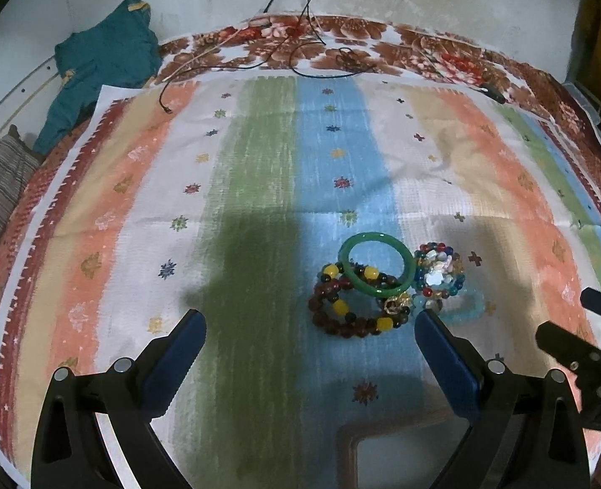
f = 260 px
Measured from the camera, the spot at pixel <396, 307> is 21.8cm away.
The spot at pixel <146, 331> is at a depth of 20.7cm.
In this image, the spot at pixel <516, 145> is behind the spot at pixel <398, 210> by roughly 9.2cm.
